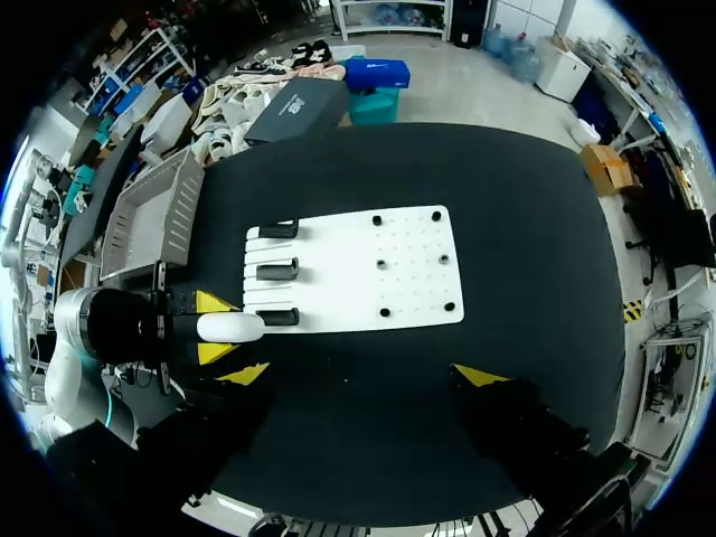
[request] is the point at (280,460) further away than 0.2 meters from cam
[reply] Yes.
